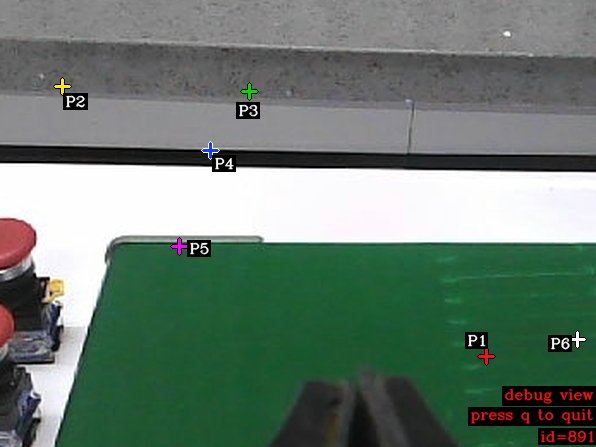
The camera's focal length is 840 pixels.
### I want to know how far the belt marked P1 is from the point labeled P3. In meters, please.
roughly 0.289 meters

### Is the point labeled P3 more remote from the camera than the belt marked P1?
yes

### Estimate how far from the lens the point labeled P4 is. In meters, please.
roughly 0.626 meters

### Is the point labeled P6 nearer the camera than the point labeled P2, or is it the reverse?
the point labeled P6

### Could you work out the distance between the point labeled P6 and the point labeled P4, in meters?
roughly 0.330 meters

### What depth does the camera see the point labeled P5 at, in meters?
roughly 0.435 meters

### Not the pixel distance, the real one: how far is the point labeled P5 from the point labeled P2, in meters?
roughly 0.214 meters

